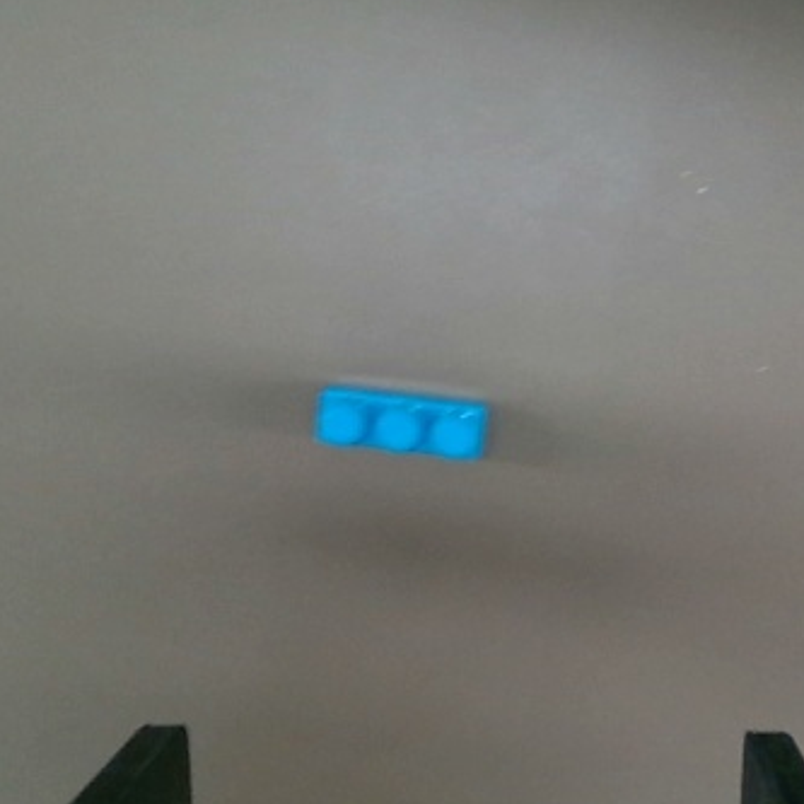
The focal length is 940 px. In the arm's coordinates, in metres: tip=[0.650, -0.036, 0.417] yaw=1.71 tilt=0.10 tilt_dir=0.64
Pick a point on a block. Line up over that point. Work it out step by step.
Block: at (380, 421)
Where the gripper would land: (480, 380)
Offset right in the image ≈ -0.058 m
Offset up in the image ≈ -0.015 m
Image right, in the arm's axes = (cos(yaw), sin(yaw)) = (cos(1.71), sin(1.71)) = (-0.139, 0.990)
Image up, in the arm's axes = (-sin(yaw), cos(yaw)) = (-0.990, -0.139)
Move = offset right * image right + offset up * image up = -0.058 * (-0.139, 0.990) + (-0.015) * (-0.990, -0.139) = (0.023, -0.055) m
New position = tip + move = (0.650, -0.036) + (0.023, -0.055) = (0.673, -0.091) m
Length of the move = sqrt(0.023^2 + (-0.055)^2) = 0.060 m
Already lined up (within 0.02 m)? 0.060 >= 0.02, so no
